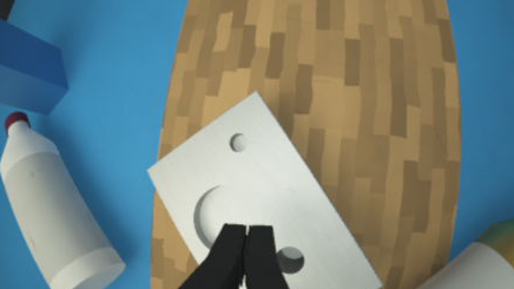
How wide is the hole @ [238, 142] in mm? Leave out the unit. 11
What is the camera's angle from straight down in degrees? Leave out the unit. 14
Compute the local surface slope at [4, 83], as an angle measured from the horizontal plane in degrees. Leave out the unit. 90
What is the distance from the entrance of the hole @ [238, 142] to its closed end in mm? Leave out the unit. 7
